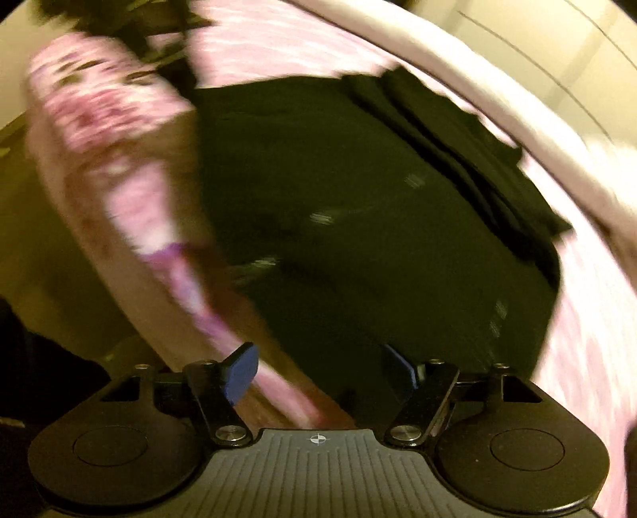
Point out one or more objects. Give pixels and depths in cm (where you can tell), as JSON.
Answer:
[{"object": "brownish floor", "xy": [60, 279]}, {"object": "jacket", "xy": [378, 223], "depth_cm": 29.0}, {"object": "bed cover", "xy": [131, 207]}]

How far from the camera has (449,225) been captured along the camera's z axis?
1.068 feet

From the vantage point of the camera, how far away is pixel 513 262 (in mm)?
326

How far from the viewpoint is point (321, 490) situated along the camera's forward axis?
0.133 feet

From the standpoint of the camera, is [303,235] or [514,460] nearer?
[514,460]

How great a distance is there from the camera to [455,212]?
34.1cm

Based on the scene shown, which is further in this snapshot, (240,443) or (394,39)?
(394,39)

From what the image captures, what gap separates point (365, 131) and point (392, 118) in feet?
0.23

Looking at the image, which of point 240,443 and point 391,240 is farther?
point 391,240

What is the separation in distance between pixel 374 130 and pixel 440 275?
0.24m

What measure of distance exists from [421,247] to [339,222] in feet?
0.32

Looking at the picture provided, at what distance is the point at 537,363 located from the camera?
0.26m

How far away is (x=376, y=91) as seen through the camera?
17.29 inches

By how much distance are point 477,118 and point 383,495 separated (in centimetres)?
70.5

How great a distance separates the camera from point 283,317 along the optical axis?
22.2cm

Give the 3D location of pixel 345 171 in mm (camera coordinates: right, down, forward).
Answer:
(44, -114, 321)

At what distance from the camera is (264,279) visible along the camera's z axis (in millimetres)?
232

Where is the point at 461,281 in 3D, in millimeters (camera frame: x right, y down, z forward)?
(167, 11, 285)
